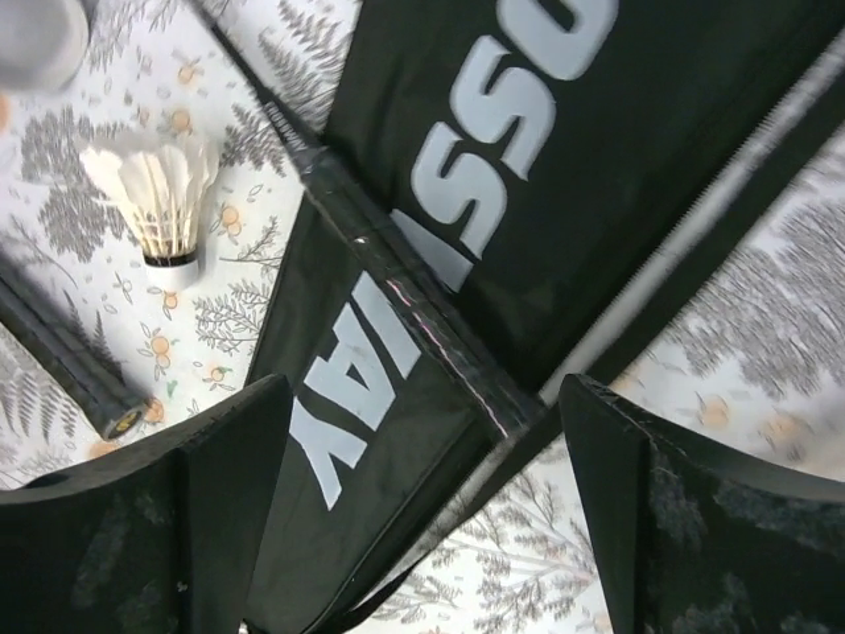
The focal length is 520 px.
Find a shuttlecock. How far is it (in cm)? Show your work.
Position in the image: (156, 181)
Endpoints: (126, 222), (218, 165)
Size in the image = √((218 - 126)² + (222 - 165)²) = 108 px
Physical size ≈ 5.4 cm
Depth = focal length × physical size / size in the image = 520 × 5.4 / 108 = 26.0 cm
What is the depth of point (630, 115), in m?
0.218
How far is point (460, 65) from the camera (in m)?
0.236
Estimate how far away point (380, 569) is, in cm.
28.2
